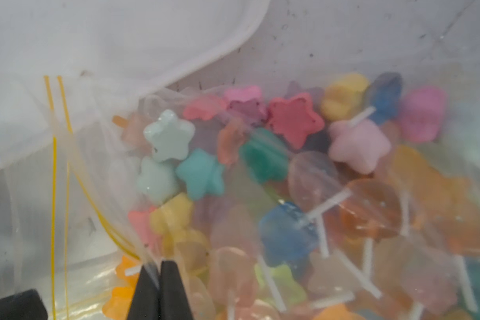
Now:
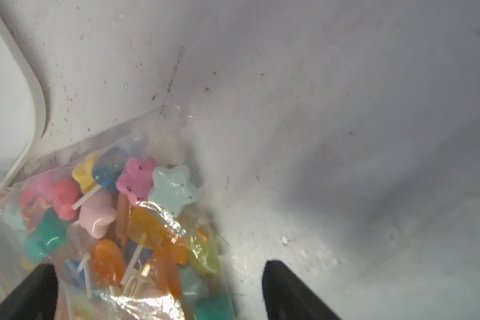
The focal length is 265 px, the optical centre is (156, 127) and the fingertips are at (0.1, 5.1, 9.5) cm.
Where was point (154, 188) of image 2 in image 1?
[445, 128]
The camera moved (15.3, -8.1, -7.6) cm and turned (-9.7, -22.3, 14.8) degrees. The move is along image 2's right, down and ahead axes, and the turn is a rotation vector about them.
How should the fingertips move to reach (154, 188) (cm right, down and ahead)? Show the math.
Same point in image 1: (445, 128)
Lens distortion: small
Without the rotation = (445, 128) rotated by (9.7, 22.3, -14.8) degrees = (886, -117)
Shift in x = 886 - 154 = 732 px
Pixels from centre = 886 - 156 = 730 px
Depth = (focal length * move right - pixels from centre * move ahead) / shift = (265 * 15.3 - 730 * (-7.6)) / 732 = (4054.5 - (-5548)) / 732 = 9602.5 / 732 = 13.1 cm
Right of the camera ~ -0.1 cm
Down from the camera ~ 2.8 cm
From the fingertips = (right, down, depth) - fingertips = (-0.1, 2.8, 13.1) - (0.1, 5.1, 9.5) = (-0.2, -2.3, 3.6) cm
Between the fingers? no
